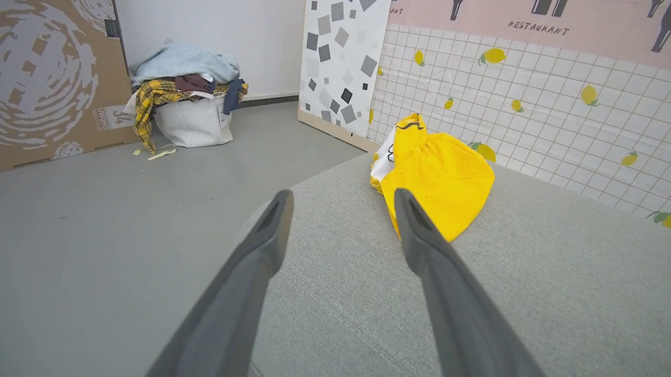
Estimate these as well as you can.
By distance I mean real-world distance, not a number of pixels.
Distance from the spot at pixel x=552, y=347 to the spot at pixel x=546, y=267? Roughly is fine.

They're about 10 cm apart.

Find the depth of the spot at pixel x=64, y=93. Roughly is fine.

Approximately 95 cm.

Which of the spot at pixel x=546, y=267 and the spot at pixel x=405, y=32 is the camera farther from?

The more distant is the spot at pixel x=405, y=32.

